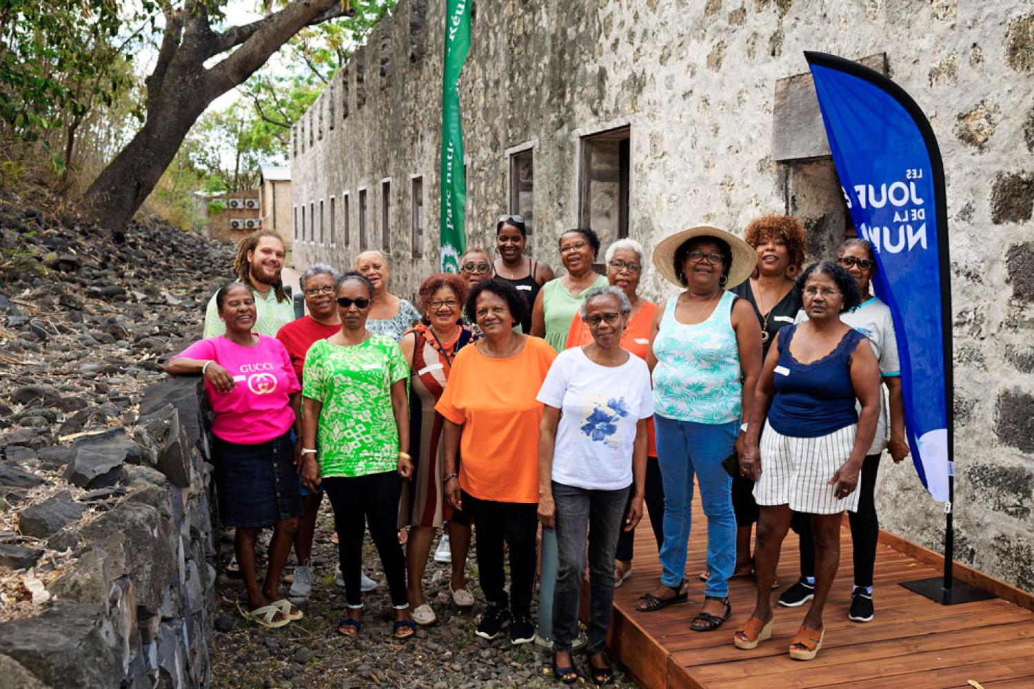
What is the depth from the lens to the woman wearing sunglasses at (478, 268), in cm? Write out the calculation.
Edge pixels: (466, 249), (484, 279)
Physical span across the line of sight ≈ 19.4 cm
Span in pixels = √((484 - 466)² + (279 - 249)²) = 35 px
Focal length ≈ 910 px
Distance = focal length × physical span / span in pixels = 910 × 19.4 / 35 = 504.4 cm
